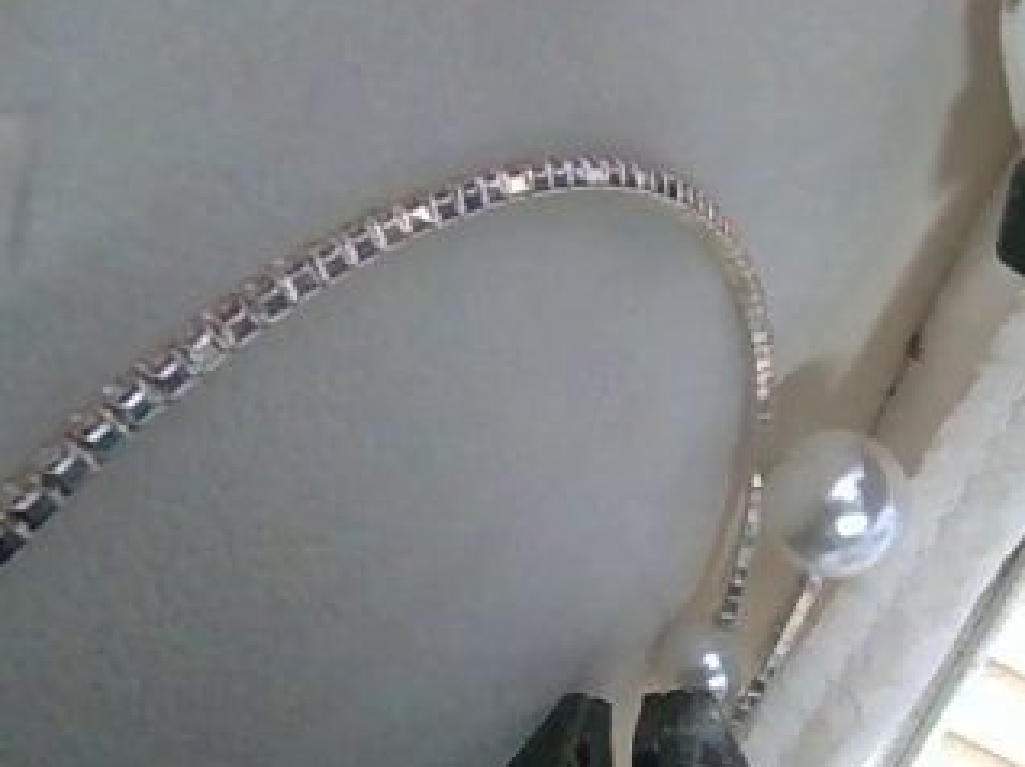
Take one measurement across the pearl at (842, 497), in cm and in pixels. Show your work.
Physical span ≈ 1.6 cm
Edges: (788, 552), (889, 451)
Span in the image = √((889 − 788)² + (552 − 451)²) = 143 px
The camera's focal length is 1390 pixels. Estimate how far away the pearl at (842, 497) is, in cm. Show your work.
Distance = focal length × physical span ÷ span in the image = 1390 × 1.6 ÷ 143 = 15.6 cm
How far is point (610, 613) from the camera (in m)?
0.132
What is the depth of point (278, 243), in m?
0.078
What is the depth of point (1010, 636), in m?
0.195
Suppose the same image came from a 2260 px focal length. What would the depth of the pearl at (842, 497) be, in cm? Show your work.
Distance = focal length × physical span ÷ span in the image = 2260 × 1.6 ÷ 143 = 25.3 cm
